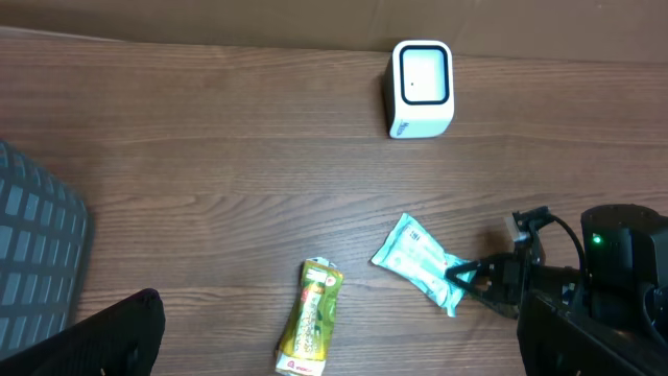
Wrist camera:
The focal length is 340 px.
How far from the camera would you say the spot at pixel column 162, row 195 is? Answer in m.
0.465 metres
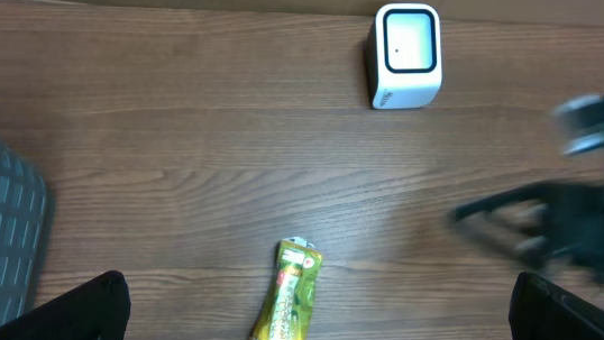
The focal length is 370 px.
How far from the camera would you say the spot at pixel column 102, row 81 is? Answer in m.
0.504 metres
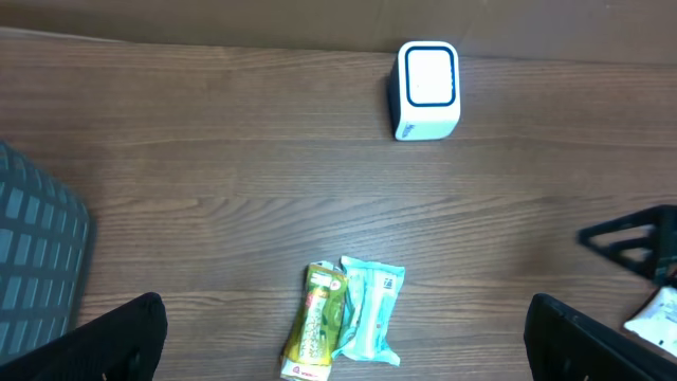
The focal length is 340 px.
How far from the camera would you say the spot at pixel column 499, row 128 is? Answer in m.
0.562 metres
